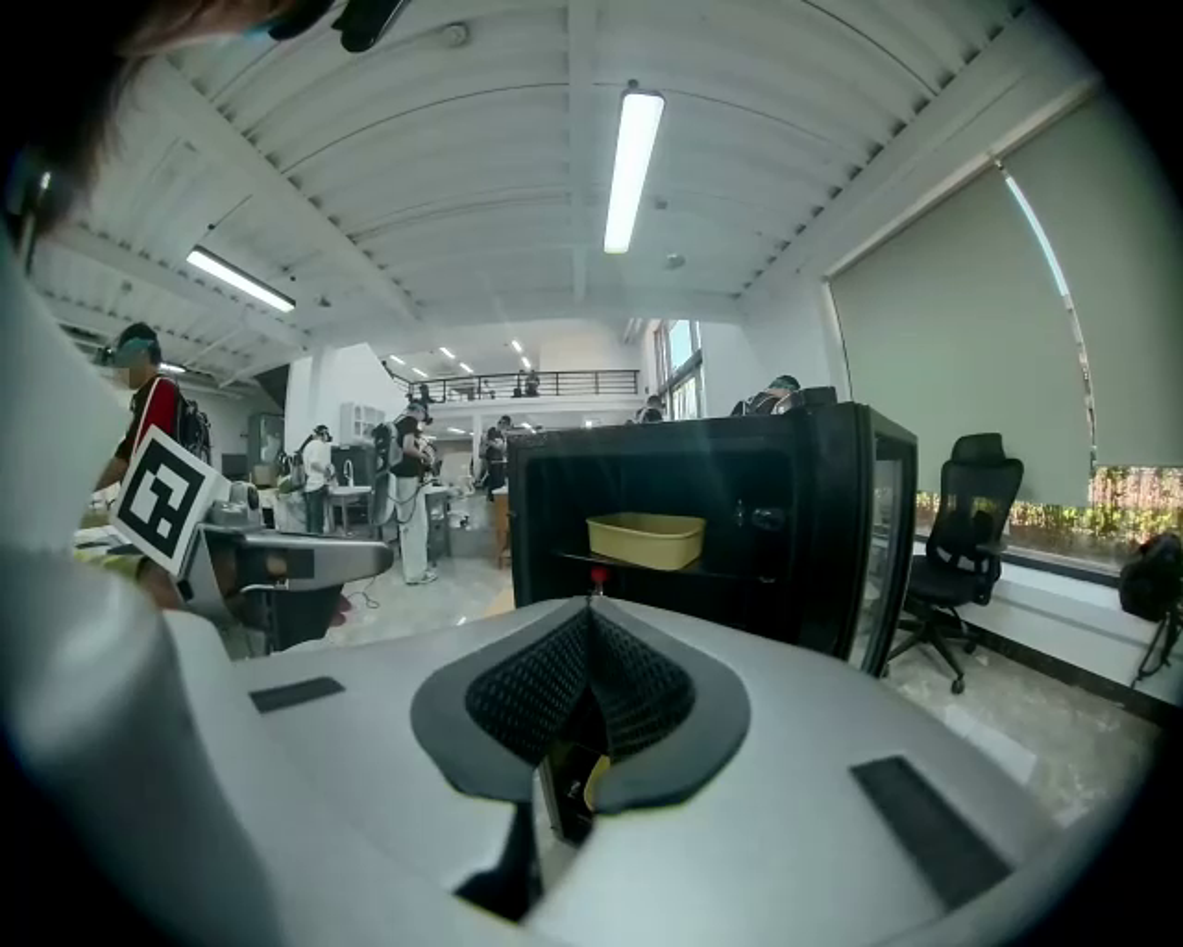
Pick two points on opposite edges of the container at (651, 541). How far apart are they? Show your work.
Actual size ~ 15.2 cm
Edge pixels: (591, 537), (701, 545)
Size in the image = sqrt((701 - 591)**2 + (545 - 537)**2) = 110 px
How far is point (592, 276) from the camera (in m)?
2.559
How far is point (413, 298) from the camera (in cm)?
250.6
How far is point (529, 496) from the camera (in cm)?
37.6
